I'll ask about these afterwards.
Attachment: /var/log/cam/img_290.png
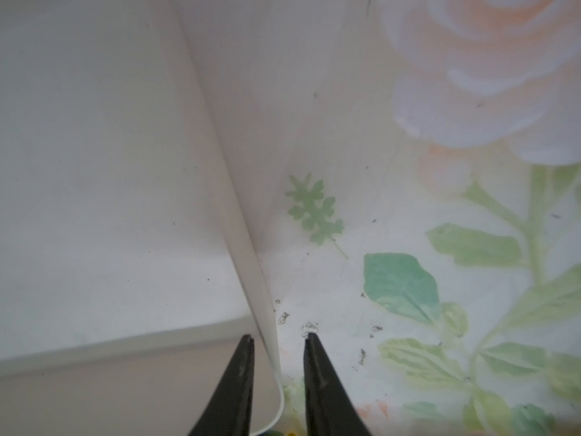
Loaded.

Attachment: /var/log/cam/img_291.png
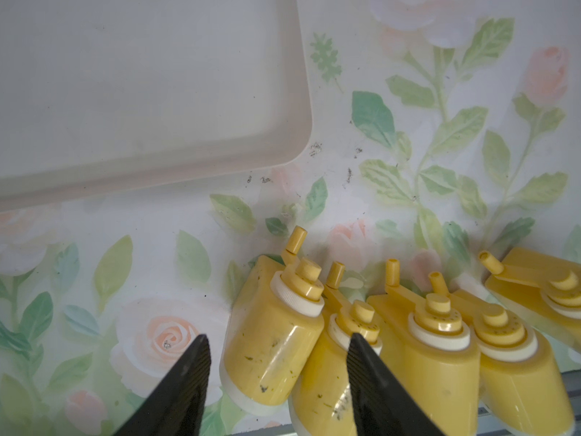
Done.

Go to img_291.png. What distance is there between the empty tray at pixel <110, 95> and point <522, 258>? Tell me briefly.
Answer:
Best guess: 37.5 centimetres.
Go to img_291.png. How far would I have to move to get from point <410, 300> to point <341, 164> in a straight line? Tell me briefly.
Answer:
About 11.4 centimetres, straight-line.
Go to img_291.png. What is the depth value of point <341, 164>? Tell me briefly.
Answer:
Point <341, 164> sits about 21.4 centimetres away.
